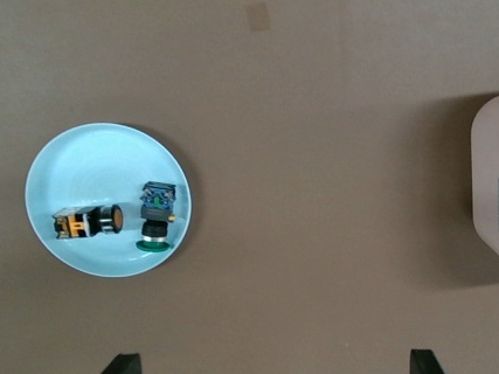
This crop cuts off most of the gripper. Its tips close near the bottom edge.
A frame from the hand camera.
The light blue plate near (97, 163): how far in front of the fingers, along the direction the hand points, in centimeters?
Close to 36.6 centimeters.

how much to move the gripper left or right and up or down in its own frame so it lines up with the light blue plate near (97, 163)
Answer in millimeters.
The in-plane displacement from the gripper axis to the light blue plate near (97, 163) amounts to 234 millimeters to the left and 60 millimeters up.

